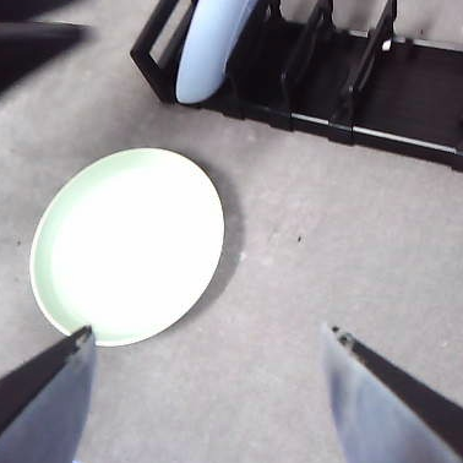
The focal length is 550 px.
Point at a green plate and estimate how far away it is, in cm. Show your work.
Location: (129, 240)
Opposite edges: (52, 322), (202, 172)
Size in pixels = sqrt((202 - 52)**2 + (322 - 172)**2) = 212 px
Actual size ~ 19.9 cm
Distance from the camera = focal length * actual size / size in pixels = 550 * 19.9 / 212 = 51.6 cm
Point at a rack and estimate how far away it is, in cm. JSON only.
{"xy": [330, 85], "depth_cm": 53.3}
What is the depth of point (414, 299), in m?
0.443
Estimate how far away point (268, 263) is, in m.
0.493
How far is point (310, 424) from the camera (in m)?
0.432
